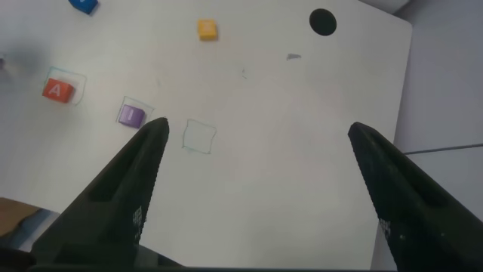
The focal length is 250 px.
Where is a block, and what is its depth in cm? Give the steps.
Pixel: (57, 90)
Opposite edges: (55, 99), (61, 81)
Size in pixels = sqrt((61 - 55)**2 + (99 - 81)**2) = 19 px
Actual size ~ 2.9 cm
Depth = focal length * actual size / size in pixels = 250 * 2.9 / 19 = 38.2 cm
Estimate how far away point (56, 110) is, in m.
0.383
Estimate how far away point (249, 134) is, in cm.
43.2
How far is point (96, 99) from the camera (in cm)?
39.5
